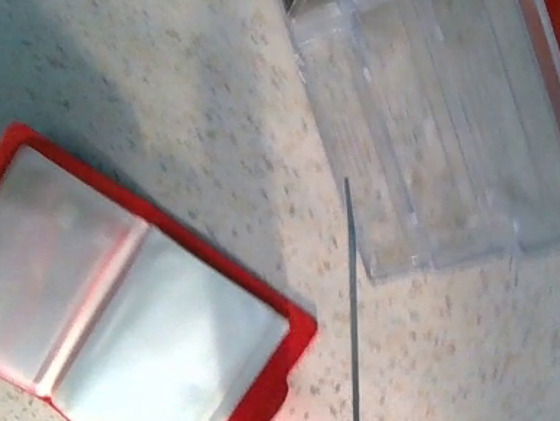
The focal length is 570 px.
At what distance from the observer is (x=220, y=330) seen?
0.798ft

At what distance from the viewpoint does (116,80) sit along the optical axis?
0.861ft

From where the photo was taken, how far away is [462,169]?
0.733 feet

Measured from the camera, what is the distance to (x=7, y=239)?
26.2 centimetres

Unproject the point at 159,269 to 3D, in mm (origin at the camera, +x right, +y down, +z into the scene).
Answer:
(-50, 26, 248)

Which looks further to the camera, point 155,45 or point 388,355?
point 155,45

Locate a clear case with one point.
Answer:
[466,155]

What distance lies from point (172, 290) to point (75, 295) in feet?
0.146

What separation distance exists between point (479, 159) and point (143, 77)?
5.82 inches

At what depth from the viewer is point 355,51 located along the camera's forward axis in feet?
0.769

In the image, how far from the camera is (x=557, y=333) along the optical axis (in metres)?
0.214

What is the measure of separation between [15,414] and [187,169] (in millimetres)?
145

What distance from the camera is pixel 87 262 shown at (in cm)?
25.6

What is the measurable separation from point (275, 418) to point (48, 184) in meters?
0.140

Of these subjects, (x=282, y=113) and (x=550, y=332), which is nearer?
(x=550, y=332)

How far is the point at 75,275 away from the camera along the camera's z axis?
25.7cm

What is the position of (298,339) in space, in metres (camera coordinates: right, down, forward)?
(0.008, 0.055, 0.240)
